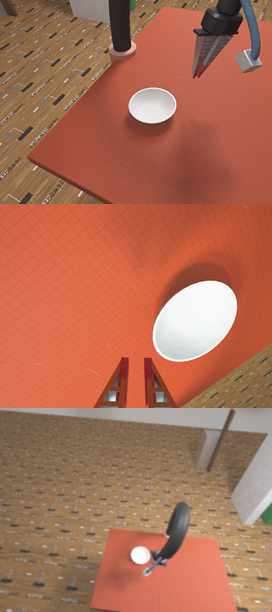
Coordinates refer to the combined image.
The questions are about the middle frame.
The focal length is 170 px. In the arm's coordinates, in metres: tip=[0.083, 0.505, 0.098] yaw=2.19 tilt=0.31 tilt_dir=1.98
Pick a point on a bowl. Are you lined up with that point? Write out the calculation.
Bowl: at (194, 321)
Spot straight below the gripper: (112, 302)
Gap right in the image ≈ 0.112 m
Gap up in the image ≈ -0.043 m
Image right, in the arm's axes = (cos(yaw), sin(yaw)) = (cos(2.19), sin(2.19)) = (-0.580, 0.814)
Image up, in the arm's axes = (-sin(yaw), cos(yaw)) = (-0.814, -0.580)
Move = gap right × image right + gap up × image up = 0.112 × (-0.580, 0.814) + (-0.043) × (-0.814, -0.580) = (-0.030, 0.116) m
New position = tip + move = (0.083, 0.505) + (-0.030, 0.116) = (0.053, 0.621) m
Distance to move = √((-0.030)² + 0.116²) = 0.120 m
Lined up (within 0.02 m)? 0.120 ≥ 0.02, so no
